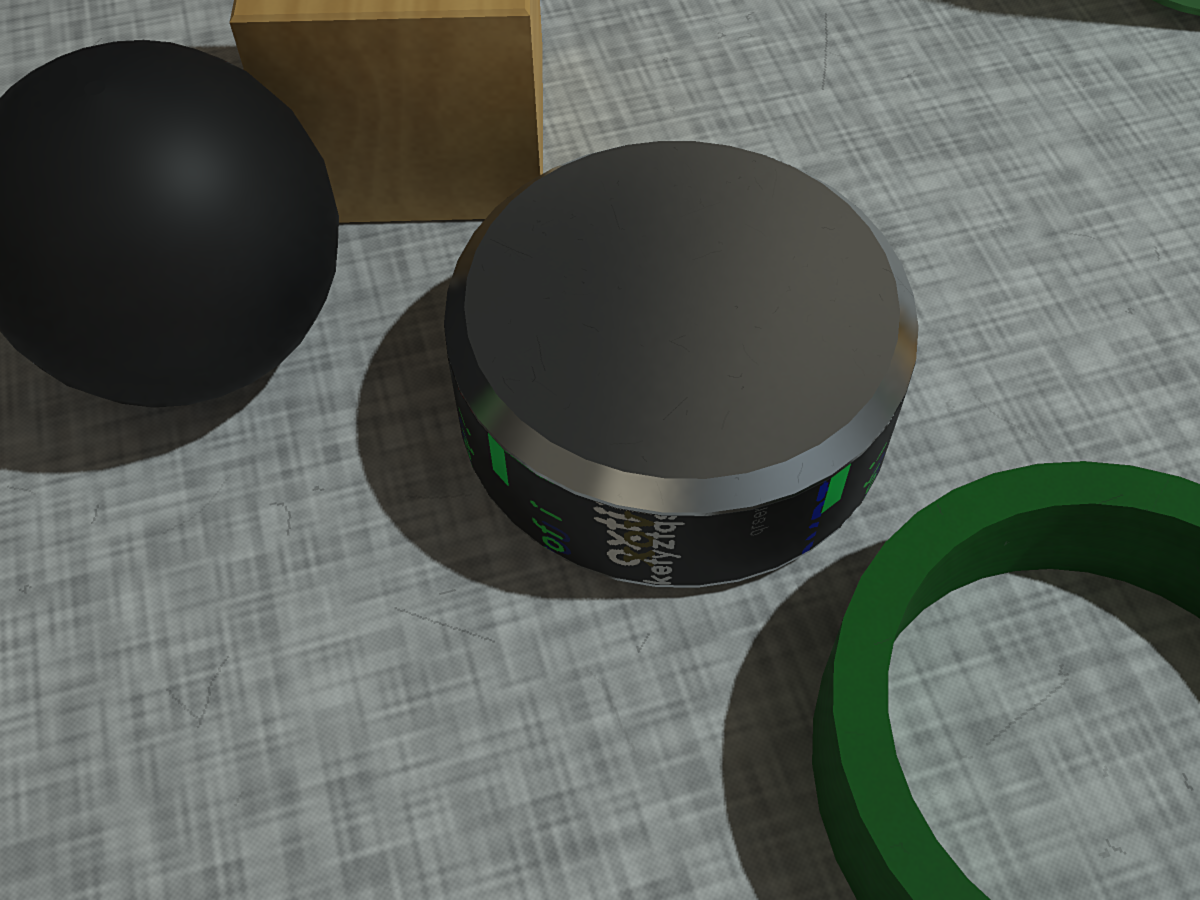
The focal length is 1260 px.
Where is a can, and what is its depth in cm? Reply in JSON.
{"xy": [678, 360], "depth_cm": 21.5}
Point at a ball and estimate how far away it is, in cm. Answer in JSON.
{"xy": [158, 224], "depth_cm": 20.4}
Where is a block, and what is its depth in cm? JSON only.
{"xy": [407, 97], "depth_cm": 25.0}
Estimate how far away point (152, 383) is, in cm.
22.0
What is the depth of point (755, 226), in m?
0.23
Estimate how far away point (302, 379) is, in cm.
25.7
